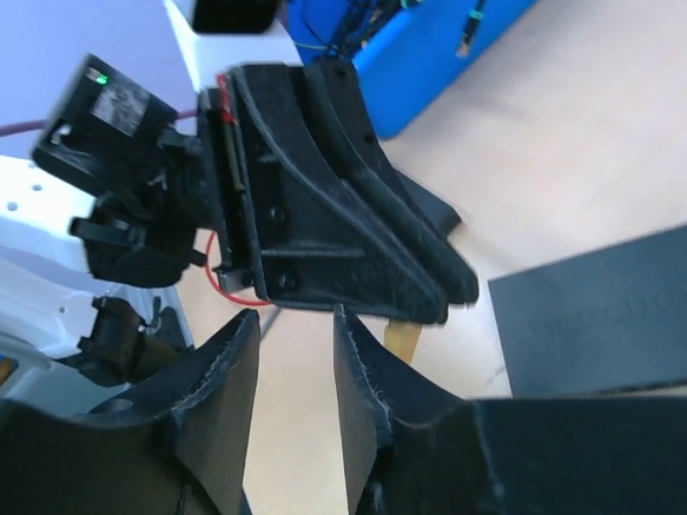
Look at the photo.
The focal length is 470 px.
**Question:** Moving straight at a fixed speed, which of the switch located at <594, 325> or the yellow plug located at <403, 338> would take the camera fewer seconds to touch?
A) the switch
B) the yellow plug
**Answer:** B

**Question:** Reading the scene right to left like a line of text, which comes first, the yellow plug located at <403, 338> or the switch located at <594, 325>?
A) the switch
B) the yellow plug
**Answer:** A

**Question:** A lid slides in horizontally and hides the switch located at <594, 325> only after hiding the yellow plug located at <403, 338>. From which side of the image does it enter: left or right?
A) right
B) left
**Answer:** B

